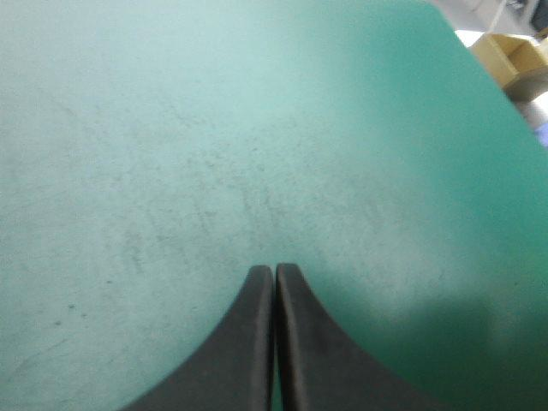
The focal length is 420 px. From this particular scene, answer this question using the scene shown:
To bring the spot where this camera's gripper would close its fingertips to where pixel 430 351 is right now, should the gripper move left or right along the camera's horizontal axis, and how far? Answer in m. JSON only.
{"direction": "right", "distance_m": 0.156}

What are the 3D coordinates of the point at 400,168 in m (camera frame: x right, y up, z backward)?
(0.172, 0.021, -0.564)

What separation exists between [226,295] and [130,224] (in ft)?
0.329

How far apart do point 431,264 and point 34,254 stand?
40.0 cm

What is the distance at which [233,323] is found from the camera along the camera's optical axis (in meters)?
0.085

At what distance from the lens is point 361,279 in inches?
17.07

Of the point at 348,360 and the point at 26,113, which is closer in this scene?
the point at 348,360

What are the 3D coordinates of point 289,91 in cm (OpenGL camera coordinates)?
(2.5, 12.2, -55.2)

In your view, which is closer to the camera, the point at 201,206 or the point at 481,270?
the point at 201,206

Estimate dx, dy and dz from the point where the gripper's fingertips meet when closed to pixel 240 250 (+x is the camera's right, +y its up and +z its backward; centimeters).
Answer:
(-3.0, -2.9, -26.9)

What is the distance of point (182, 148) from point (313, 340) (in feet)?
1.201

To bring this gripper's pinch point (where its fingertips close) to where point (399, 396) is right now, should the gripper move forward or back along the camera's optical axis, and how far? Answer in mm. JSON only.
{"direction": "back", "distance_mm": 60}

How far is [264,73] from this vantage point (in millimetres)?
550

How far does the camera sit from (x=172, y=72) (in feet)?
1.578

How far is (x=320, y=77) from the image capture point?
59.9 centimetres

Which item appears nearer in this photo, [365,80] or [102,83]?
[102,83]

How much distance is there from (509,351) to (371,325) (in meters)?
0.182

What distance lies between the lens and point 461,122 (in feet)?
2.335

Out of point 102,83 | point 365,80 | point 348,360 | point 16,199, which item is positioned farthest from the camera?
point 365,80

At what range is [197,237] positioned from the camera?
377 mm

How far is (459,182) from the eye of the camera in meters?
0.607

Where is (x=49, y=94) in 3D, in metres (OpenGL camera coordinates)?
(-0.204, 0.083, -0.394)

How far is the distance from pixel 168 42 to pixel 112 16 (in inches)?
2.58

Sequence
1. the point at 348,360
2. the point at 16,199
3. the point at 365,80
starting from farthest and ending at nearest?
the point at 365,80 → the point at 16,199 → the point at 348,360

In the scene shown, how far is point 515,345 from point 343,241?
0.229 metres

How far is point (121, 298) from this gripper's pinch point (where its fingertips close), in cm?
23.7

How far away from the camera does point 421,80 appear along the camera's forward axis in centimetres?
73.1
